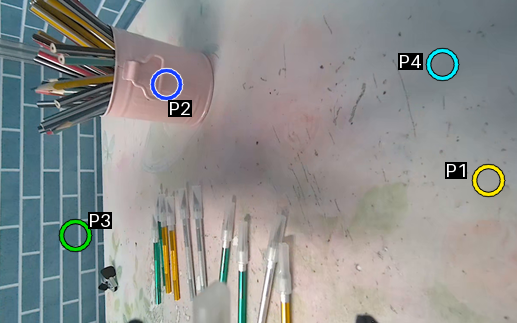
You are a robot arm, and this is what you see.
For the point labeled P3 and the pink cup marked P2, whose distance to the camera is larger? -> point labeled P3
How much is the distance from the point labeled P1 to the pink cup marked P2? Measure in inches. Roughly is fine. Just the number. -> 11
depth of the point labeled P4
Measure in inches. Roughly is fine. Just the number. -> 7
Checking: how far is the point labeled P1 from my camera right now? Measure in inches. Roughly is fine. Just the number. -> 6
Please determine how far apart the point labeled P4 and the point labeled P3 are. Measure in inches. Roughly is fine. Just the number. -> 32
